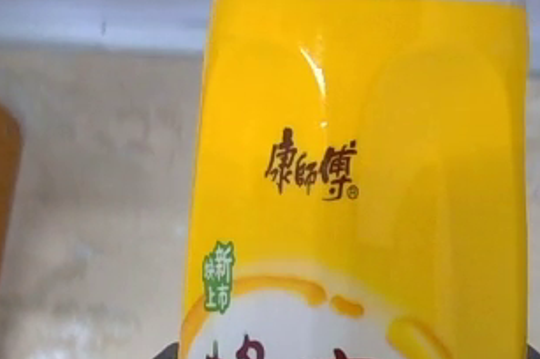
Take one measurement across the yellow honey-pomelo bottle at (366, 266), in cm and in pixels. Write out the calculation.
True span ≈ 4.6 cm
Edge pixels: (187, 261), (524, 271)
Span in the image = √((524 − 187)² + (271 − 261)²) = 337 px
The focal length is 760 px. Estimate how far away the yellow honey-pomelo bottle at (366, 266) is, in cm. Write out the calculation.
Distance = focal length × true span / span in the image = 760 × 4.6 / 337 = 10.4 cm
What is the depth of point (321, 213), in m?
0.096
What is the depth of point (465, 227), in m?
0.099
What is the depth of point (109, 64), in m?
0.509
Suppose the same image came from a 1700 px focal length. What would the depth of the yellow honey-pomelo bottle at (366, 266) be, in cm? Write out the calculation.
Distance = focal length × true span / span in the image = 1700 × 4.6 / 337 = 23.2 cm
